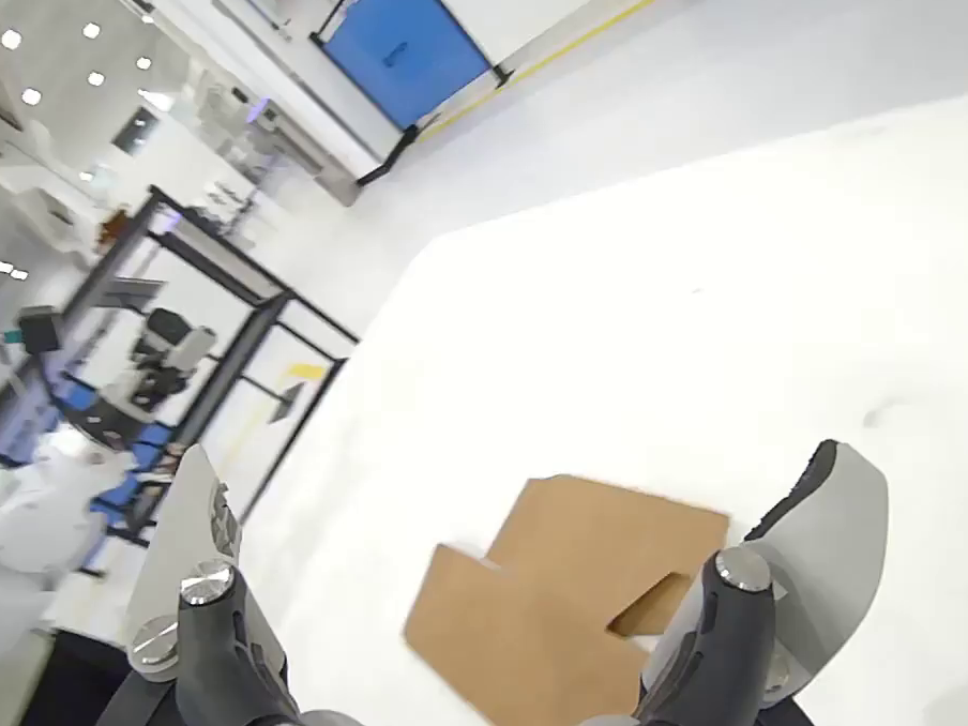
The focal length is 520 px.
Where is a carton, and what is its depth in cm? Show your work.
Position in the image: (550, 615)
Edges: (484, 718), (613, 485)
Apparent size = √((613 - 484)² + (718 - 485)²) = 266 px
Physical size ≈ 16.2 cm
Depth = focal length · physical size / apparent size = 520 · 16.2 / 266 = 31.7 cm
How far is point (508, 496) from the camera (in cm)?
39.8
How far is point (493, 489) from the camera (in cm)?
41.5
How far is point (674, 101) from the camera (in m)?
1.871
